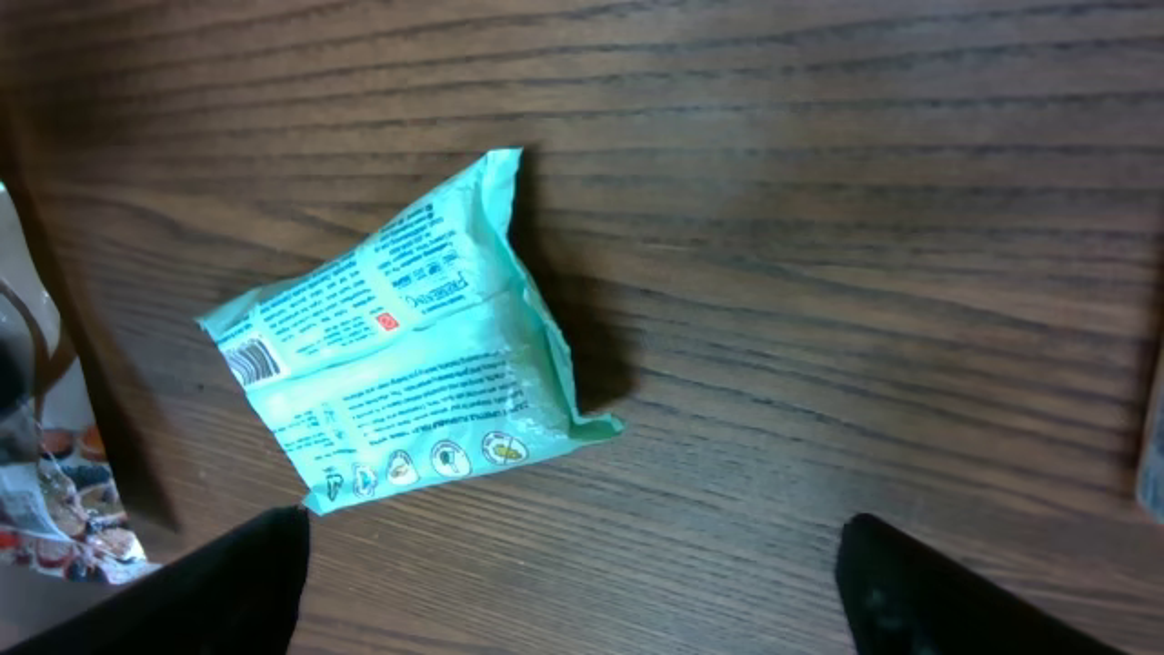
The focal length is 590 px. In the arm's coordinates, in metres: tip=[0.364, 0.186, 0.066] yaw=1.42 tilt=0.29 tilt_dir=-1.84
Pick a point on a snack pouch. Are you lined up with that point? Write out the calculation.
Snack pouch: pixel (397, 353)
Where the gripper would land: (656, 356)
Gap right in the picture ≈ -0.066 m
Gap up in the picture ≈ 0.000 m
Picture right, in the arm's axes = (cos(yaw), sin(yaw)) = (cos(1.42), sin(1.42)) = (0.150, 0.989)
Picture up, in the arm's axes = (-sin(yaw), cos(yaw)) = (-0.989, 0.150)
Move = gap right * picture right + gap up * picture up = -0.066 * (0.150, 0.989) + 0.000 * (-0.989, 0.150) = (-0.010, -0.065) m
Goal = tip + move = (0.364, 0.186) + (-0.010, -0.065) = (0.354, 0.121) m
Length of the move = sqrt((-0.010)^2 + (-0.065)^2) = 0.066 m
Lined up (within 0.02 m)? 0.066 >= 0.02, so no
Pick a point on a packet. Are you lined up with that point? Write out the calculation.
Packet: pixel (66, 535)
Where the gripper would land: (656, 356)
Gap right in the picture ≈ -0.233 m
Gap up in the picture ≈ -0.103 m
Picture right, in the arm's axes = (cos(yaw), sin(yaw)) = (cos(1.42), sin(1.42)) = (0.150, 0.989)
Picture up, in the arm's axes = (-sin(yaw), cos(yaw)) = (-0.989, 0.150)
Move = gap right * picture right + gap up * picture up = -0.233 * (0.150, 0.989) + (-0.103) * (-0.989, 0.150) = (0.067, -0.246) m
Goal = tip + move = (0.364, 0.186) + (0.067, -0.246) = (0.431, -0.060) m
Length of the move = sqrt(0.067^2 + (-0.246)^2) = 0.255 m
Lined up (within 0.02 m)? 0.255 >= 0.02, so no
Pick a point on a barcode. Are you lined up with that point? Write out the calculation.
Barcode: pixel (251, 362)
Where the gripper would land: (656, 356)
Gap right in the picture ≈ -0.121 m
Gap up in the picture ≈ -0.011 m
Picture right, in the arm's axes = (cos(yaw), sin(yaw)) = (cos(1.42), sin(1.42)) = (0.150, 0.989)
Picture up, in the arm's axes = (-sin(yaw), cos(yaw)) = (-0.989, 0.150)
Move = gap right * picture right + gap up * picture up = -0.121 * (0.150, 0.989) + (-0.011) * (-0.989, 0.150) = (-0.007, -0.121) m
Goal = tip + move = (0.364, 0.186) + (-0.007, -0.121) = (0.357, 0.065) m
Length of the move = sqrt((-0.007)^2 + (-0.121)^2) = 0.121 m
Lined up (within 0.02 m)? 0.121 >= 0.02, so no
